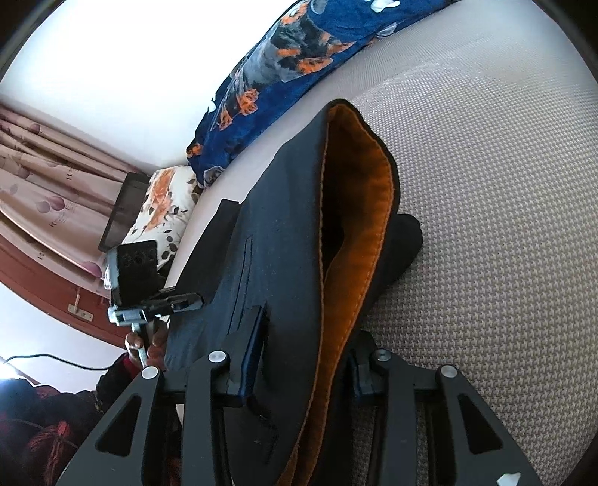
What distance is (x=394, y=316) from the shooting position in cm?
10.4

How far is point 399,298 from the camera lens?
0.106 m

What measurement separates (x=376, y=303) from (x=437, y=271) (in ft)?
0.120

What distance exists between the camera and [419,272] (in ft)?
0.336

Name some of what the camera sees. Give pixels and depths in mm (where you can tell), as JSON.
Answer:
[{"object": "floral pillow", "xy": [160, 202], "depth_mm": 839}, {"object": "orange-lined waistband", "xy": [359, 232]}, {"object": "pants", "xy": [283, 242]}]

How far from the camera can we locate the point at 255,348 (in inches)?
3.49

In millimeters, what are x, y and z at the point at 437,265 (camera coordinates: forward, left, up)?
(96, -67, -6)

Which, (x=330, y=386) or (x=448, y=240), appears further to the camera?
(x=448, y=240)

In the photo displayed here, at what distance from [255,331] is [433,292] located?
0.272 feet

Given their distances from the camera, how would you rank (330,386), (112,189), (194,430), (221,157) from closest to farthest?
1. (194,430)
2. (330,386)
3. (221,157)
4. (112,189)

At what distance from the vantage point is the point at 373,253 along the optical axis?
87 millimetres

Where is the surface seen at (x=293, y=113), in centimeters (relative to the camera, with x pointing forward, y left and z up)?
(36.2, 0.6, 25.3)

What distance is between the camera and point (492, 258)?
0.242 feet

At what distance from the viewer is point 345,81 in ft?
0.850

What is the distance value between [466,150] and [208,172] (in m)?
0.712

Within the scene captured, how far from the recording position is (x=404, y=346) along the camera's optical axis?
3.69 inches

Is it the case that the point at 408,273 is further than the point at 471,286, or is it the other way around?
the point at 408,273

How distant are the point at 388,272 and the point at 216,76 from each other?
28.12 inches
